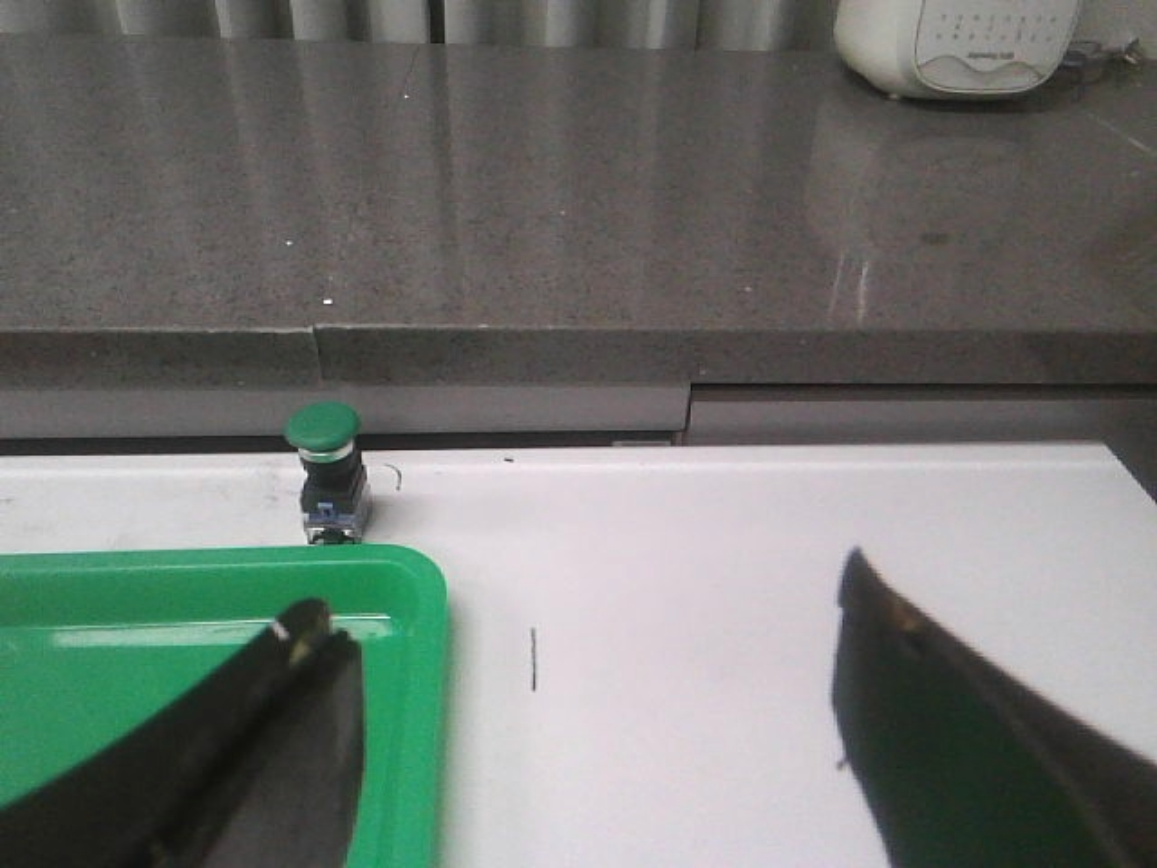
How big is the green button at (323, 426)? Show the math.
Actual span ~ 3.7 cm
Edges: (286, 426), (358, 426)
Span in the image = 358 - 286 = 72 px
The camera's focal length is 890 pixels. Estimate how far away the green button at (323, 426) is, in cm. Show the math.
Depth = focal length * actual span / span in the image = 890 * 3.7 / 72 = 45.7 cm
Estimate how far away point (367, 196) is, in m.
0.67
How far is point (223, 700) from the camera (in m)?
0.09
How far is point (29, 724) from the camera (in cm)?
40.4
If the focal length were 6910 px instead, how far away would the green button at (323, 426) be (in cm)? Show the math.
Depth = focal length * actual span / span in the image = 6910 * 3.7 / 72 = 355.1 cm
